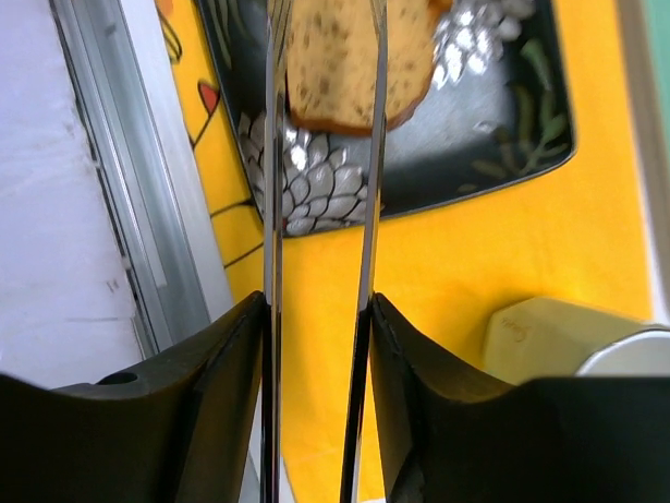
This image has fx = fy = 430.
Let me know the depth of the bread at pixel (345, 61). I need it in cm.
The depth is 23.5 cm.

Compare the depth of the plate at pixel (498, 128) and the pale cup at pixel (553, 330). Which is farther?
The plate is the more distant one.

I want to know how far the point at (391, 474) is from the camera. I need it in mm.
It's 90 mm away.

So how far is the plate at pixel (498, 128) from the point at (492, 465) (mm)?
About 247 mm apart.

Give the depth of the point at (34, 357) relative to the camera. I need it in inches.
I'd say 10.8 in.

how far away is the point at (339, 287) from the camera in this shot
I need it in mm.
278 mm from the camera.

